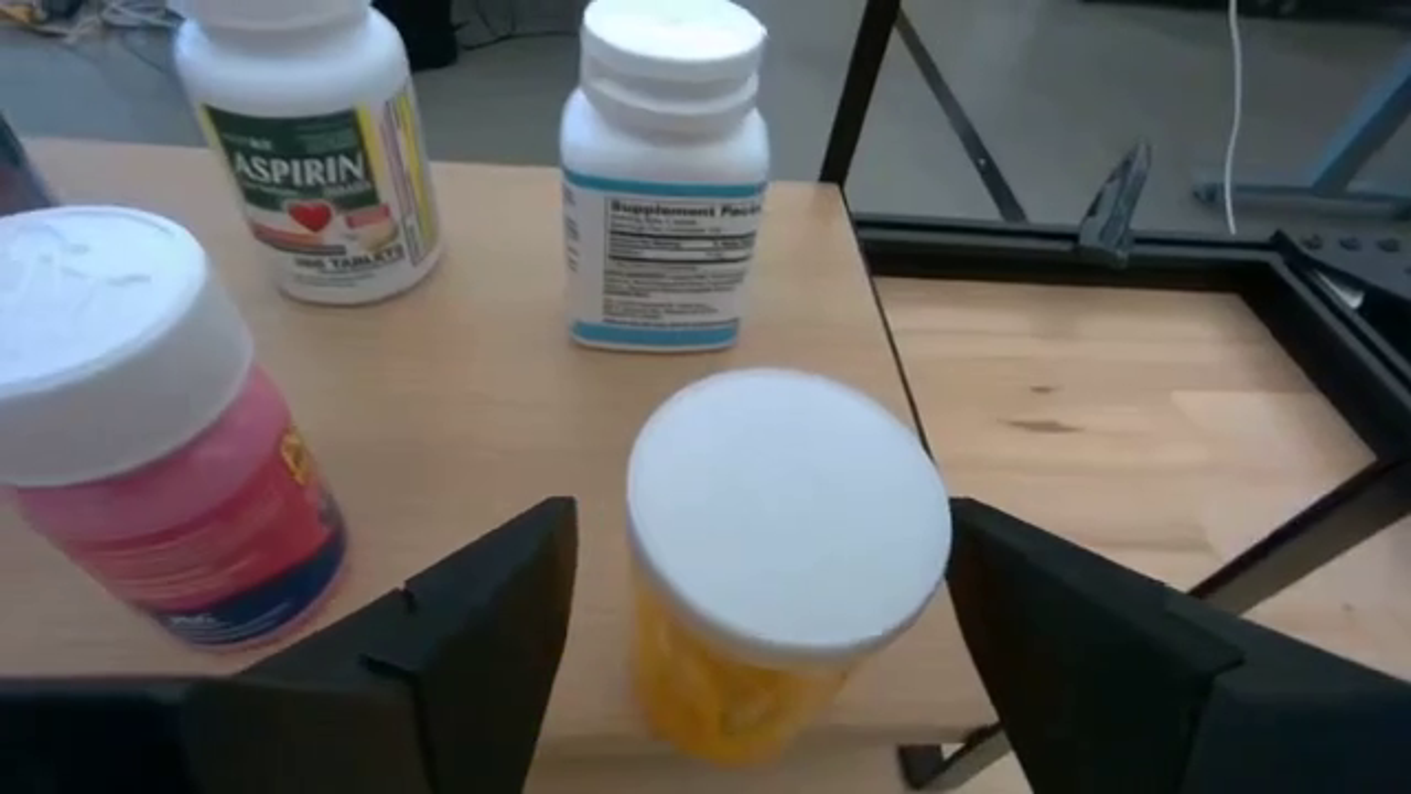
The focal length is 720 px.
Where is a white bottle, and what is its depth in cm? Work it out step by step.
Pixel: (664, 135)
Endpoints: (563, 175), (766, 175)
Apparent size = 766 − 563 = 203 px
True size ≈ 4.8 cm
Distance = focal length × true size / apparent size = 720 × 4.8 / 203 = 17.0 cm
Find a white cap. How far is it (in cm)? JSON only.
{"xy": [124, 334], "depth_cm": 9.0}
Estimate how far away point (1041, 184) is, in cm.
213.9
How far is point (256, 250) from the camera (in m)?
0.218
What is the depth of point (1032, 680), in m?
0.084
